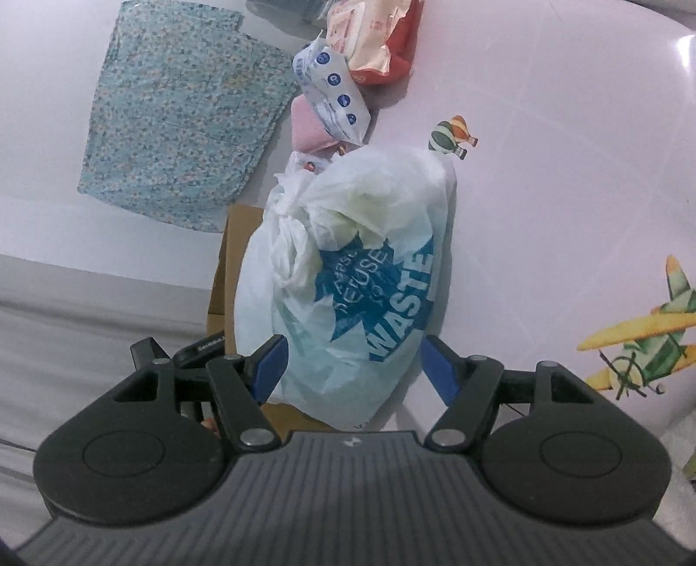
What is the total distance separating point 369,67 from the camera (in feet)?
0.84

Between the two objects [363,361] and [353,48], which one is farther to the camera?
[353,48]

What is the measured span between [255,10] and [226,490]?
1850mm

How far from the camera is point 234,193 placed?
6.160ft

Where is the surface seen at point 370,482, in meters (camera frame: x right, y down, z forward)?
(0.003, 0.034, 0.042)

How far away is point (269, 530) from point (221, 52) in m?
1.85

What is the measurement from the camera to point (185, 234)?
1837 mm

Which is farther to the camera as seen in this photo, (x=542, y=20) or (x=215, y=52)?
(x=215, y=52)

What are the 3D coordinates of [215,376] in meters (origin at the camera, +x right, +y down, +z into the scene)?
(-0.037, 0.031, 0.077)

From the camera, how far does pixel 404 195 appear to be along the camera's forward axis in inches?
7.63

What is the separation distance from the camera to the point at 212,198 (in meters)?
1.83

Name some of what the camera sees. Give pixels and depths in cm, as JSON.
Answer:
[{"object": "bag", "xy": [348, 278], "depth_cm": 19.1}]

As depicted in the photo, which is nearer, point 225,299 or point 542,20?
point 542,20

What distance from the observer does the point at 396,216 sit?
0.19 metres

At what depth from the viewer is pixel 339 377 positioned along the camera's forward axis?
191 millimetres

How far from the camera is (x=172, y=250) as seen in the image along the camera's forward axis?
1708 mm

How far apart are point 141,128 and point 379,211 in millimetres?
1866

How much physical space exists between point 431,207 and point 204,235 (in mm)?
1980
